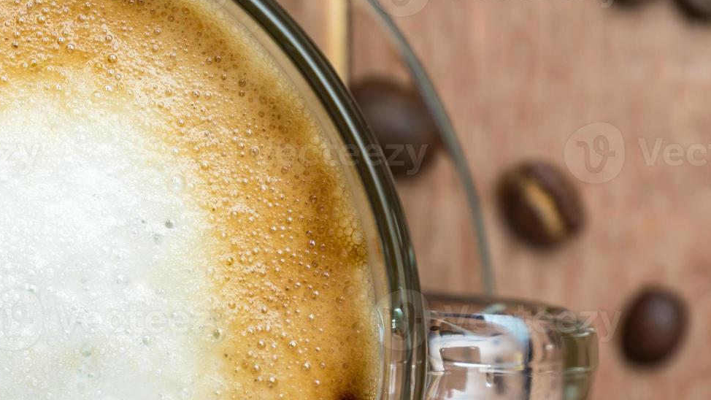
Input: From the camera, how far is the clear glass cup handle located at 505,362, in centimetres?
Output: Around 13.9 centimetres.
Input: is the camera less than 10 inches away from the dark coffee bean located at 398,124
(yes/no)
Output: Yes.
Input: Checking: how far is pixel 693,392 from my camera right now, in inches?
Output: Around 7.7 inches.
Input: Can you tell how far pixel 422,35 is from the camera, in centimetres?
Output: Around 19.0 centimetres.
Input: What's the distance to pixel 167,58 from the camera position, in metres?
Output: Around 0.134 metres.
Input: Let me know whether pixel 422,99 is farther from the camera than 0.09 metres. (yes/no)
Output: Yes.
